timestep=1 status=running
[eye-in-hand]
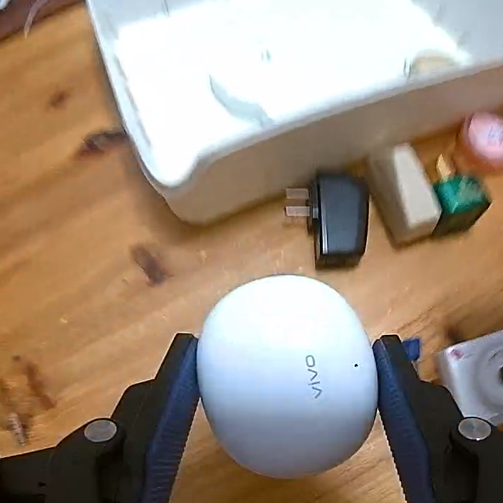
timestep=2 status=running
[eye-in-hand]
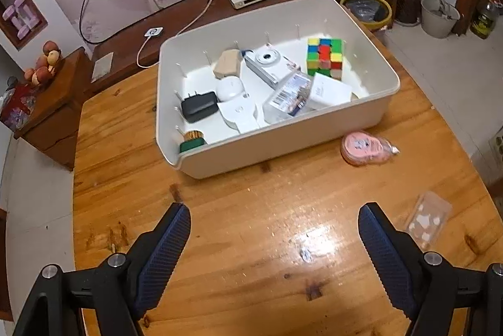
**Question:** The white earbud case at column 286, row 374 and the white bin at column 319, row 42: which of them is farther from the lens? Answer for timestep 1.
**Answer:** the white bin

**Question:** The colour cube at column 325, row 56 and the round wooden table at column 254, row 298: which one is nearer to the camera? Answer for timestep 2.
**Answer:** the round wooden table

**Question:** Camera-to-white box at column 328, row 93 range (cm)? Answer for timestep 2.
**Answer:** 32.6 cm

